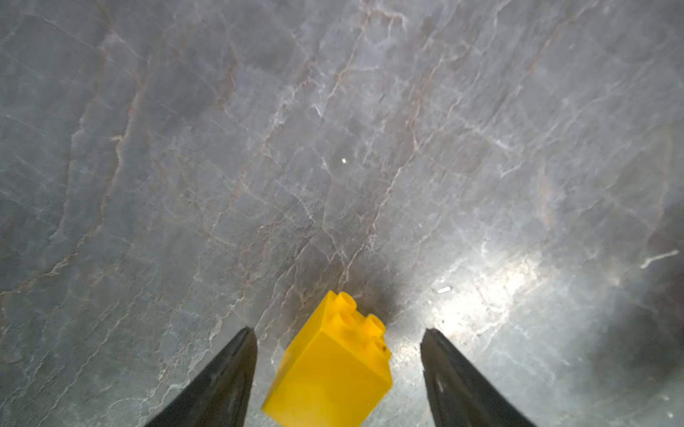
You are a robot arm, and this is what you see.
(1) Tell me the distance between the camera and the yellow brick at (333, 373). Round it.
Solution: 8 cm
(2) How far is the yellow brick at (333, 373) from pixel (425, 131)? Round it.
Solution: 10 cm
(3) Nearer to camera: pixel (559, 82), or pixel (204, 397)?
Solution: pixel (204, 397)
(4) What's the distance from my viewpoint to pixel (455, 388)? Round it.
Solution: 7 cm
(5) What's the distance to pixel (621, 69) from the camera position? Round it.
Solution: 10 cm
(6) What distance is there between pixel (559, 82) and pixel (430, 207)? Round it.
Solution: 7 cm
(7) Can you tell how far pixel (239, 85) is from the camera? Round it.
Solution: 11 cm
